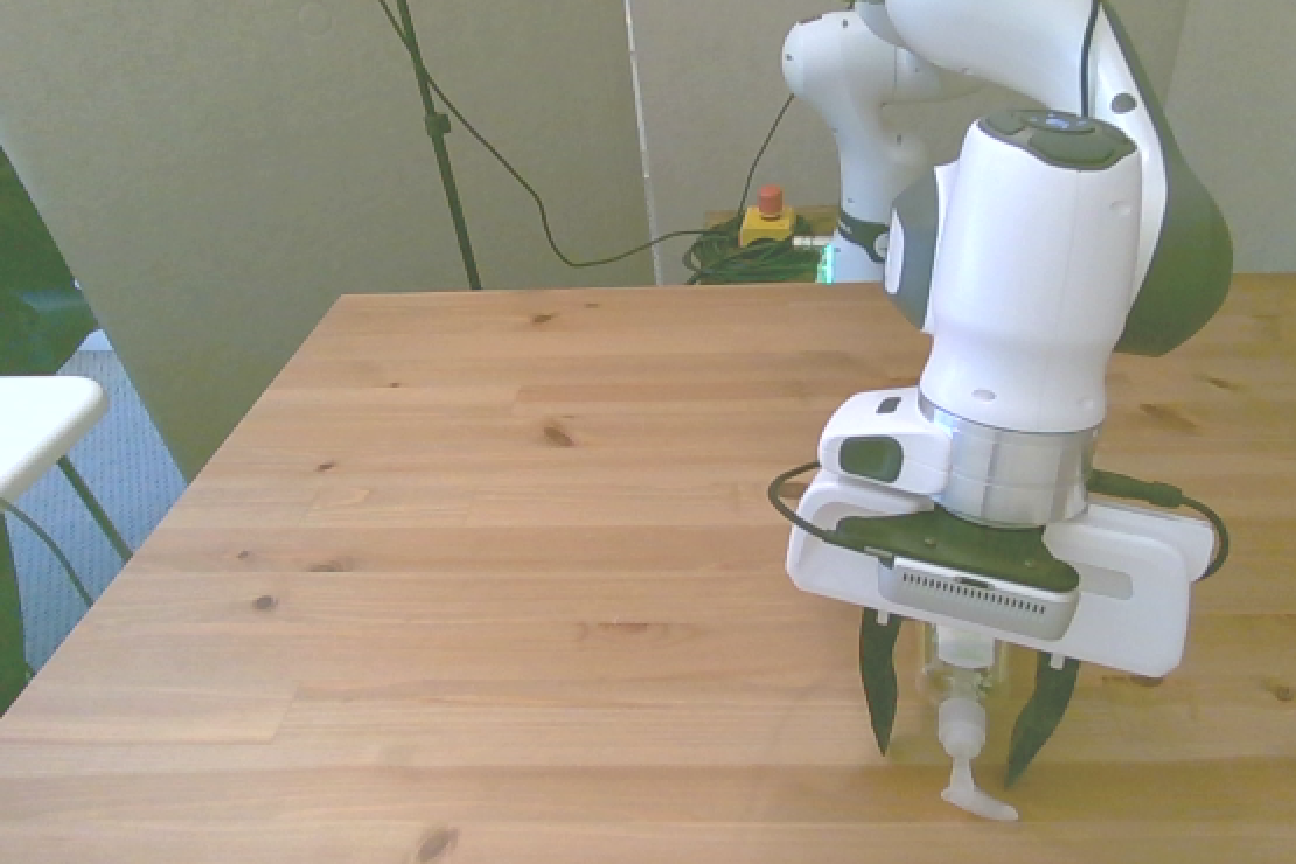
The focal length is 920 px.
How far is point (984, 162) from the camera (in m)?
0.389
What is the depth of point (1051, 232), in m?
0.375
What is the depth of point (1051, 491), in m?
0.414
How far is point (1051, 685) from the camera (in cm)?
46.7
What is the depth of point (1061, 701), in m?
0.468
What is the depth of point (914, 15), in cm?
59.6
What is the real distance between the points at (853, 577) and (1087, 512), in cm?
12.2
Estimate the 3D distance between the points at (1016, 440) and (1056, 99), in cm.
27.9
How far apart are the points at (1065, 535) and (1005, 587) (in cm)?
4.2
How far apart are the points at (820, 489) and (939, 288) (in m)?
0.121
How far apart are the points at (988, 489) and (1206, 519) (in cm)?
10.6
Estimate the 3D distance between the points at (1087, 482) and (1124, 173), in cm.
14.4
